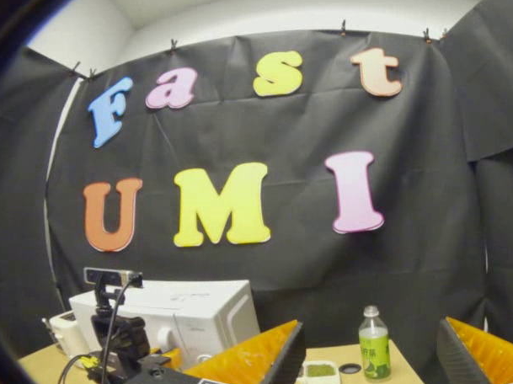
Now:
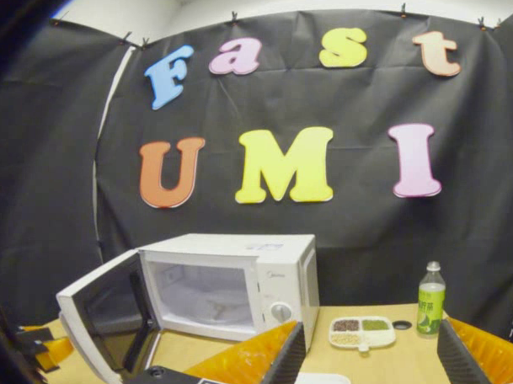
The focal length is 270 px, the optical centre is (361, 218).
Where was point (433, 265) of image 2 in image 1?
[370, 310]
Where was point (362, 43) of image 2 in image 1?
[298, 67]
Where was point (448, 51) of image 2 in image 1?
[389, 69]
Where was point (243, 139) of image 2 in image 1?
[178, 179]
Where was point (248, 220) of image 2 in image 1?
[187, 264]
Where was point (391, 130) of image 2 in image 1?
[328, 161]
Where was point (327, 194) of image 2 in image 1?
[264, 235]
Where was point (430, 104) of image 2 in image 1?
[370, 128]
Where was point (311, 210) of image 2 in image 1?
[249, 252]
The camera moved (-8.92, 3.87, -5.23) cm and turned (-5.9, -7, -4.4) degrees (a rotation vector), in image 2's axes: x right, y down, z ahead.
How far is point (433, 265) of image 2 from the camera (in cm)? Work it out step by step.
In image 1: (370, 310)
Lens distortion: too large to triangulate
Depth by eye ≈ 56.7 cm
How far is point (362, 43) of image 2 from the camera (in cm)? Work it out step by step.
In image 1: (298, 67)
Lens distortion: too large to triangulate
Depth by eye ≈ 84.5 cm
